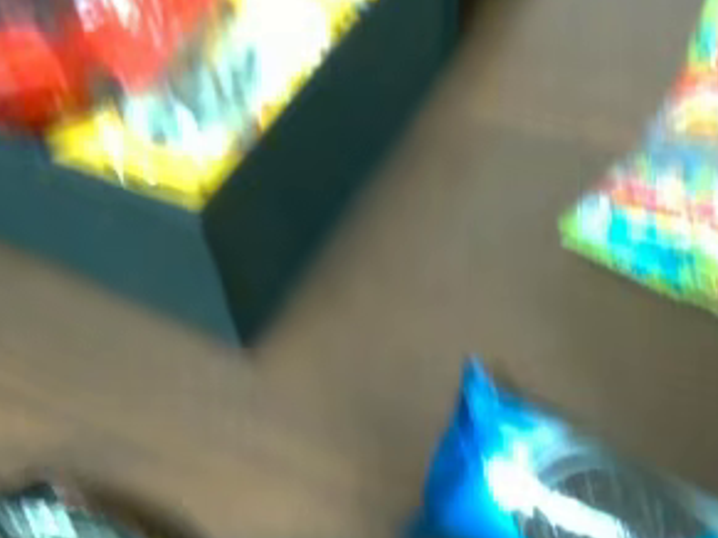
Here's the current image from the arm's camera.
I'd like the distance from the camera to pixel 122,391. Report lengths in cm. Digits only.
28.3
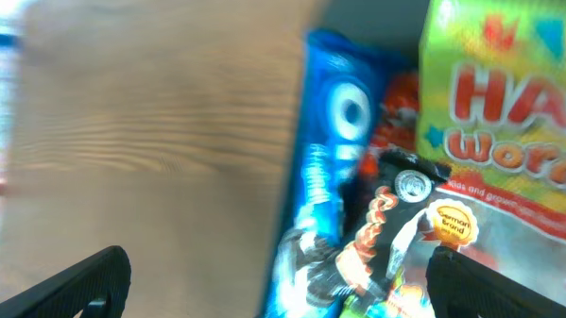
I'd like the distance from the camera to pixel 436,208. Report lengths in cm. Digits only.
14.7
